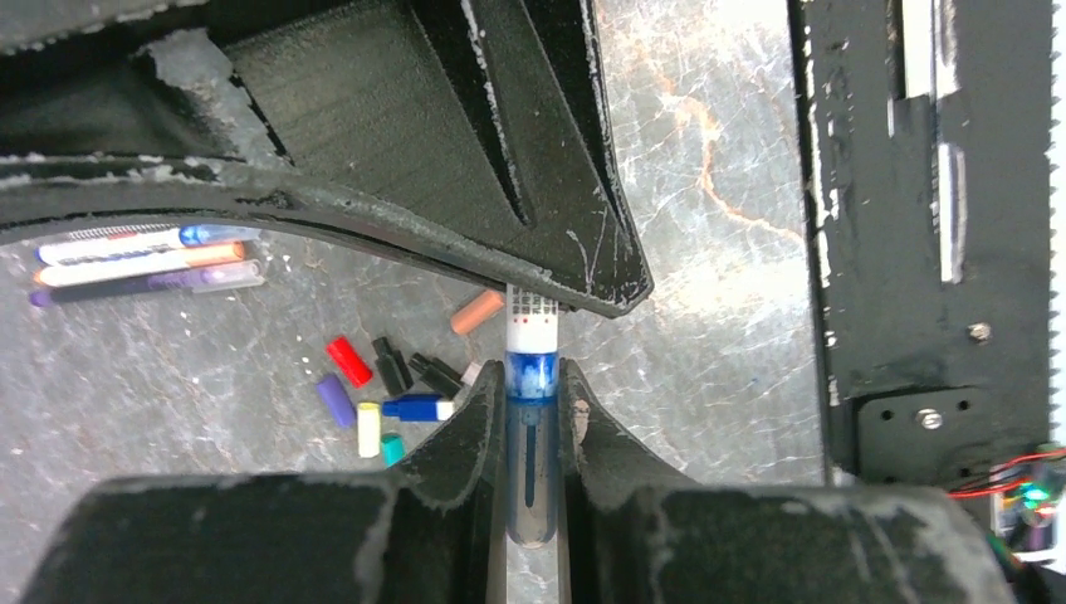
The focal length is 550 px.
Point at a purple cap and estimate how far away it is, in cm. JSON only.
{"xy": [331, 386], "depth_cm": 31.5}
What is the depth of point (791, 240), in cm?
29.0
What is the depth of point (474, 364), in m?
0.309
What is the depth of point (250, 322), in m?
0.318
